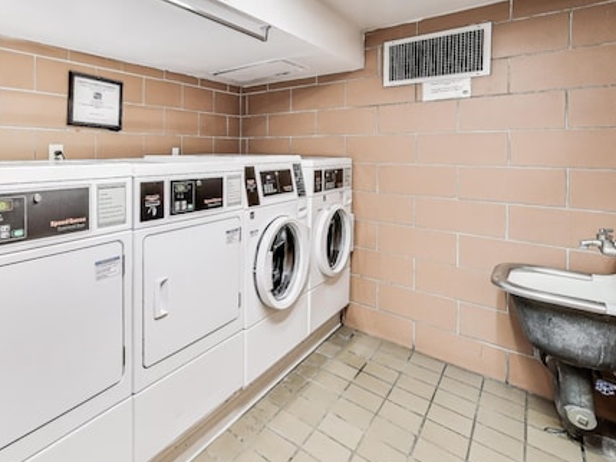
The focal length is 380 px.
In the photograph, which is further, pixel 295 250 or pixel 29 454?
pixel 295 250

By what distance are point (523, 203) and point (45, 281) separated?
242cm

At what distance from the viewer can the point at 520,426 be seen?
216cm

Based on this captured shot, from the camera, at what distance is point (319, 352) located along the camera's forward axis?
278 cm

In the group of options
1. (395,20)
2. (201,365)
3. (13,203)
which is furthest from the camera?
(395,20)

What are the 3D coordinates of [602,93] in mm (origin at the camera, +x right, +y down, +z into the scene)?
(1483, -710, 2107)

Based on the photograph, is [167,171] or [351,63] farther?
[351,63]

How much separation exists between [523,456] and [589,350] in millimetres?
580

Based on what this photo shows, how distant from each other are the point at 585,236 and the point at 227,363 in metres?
2.00

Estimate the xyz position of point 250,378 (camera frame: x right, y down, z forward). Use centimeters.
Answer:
(-33, 79, 208)

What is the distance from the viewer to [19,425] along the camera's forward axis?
1.10 meters

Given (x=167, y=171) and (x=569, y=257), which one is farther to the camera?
(x=569, y=257)

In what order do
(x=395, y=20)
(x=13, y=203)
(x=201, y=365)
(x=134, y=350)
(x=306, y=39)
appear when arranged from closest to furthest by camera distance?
(x=13, y=203) → (x=134, y=350) → (x=201, y=365) → (x=306, y=39) → (x=395, y=20)

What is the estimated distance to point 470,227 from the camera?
254 centimetres

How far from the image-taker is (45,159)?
6.37 feet

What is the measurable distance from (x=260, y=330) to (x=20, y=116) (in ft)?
5.61

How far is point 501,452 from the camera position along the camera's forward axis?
1.97m

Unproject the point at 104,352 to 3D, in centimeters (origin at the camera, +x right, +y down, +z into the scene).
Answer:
(-74, 43, 132)

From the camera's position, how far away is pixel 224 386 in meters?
1.90

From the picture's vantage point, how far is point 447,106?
2.51m

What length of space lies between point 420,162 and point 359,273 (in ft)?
3.06

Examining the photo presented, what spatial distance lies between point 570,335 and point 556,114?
3.82 feet

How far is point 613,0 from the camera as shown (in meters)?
2.05
